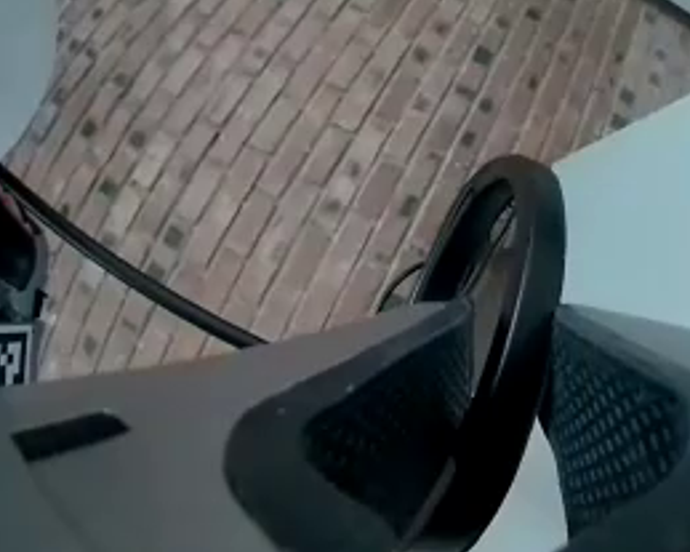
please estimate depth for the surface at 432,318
The camera is 10.8 cm from the surface at 432,318.
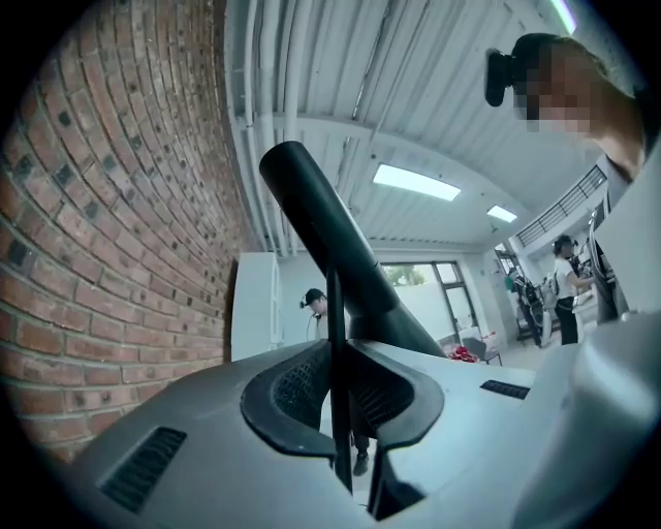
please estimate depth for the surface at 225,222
The camera is 89.7 cm from the surface at 225,222.
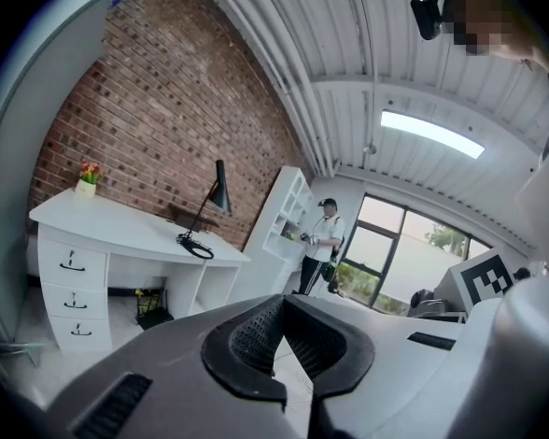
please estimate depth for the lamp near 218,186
The camera is 70.8 cm from the lamp near 218,186.
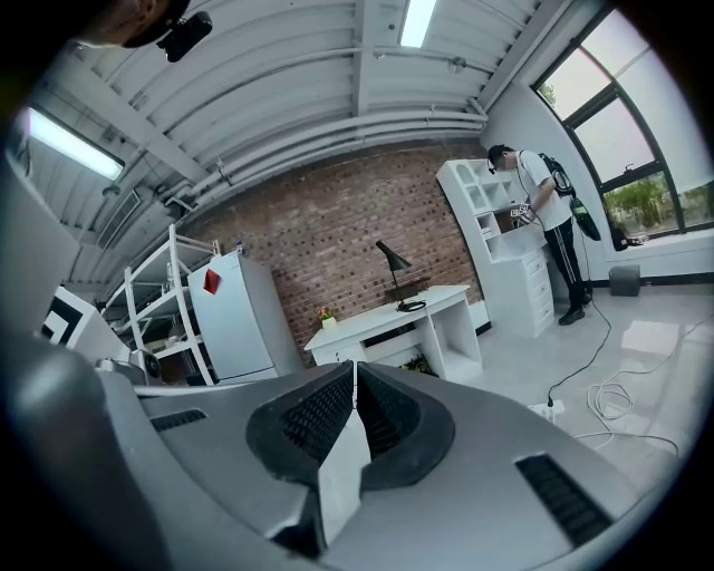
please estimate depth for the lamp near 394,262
The camera is 106.2 cm from the lamp near 394,262.
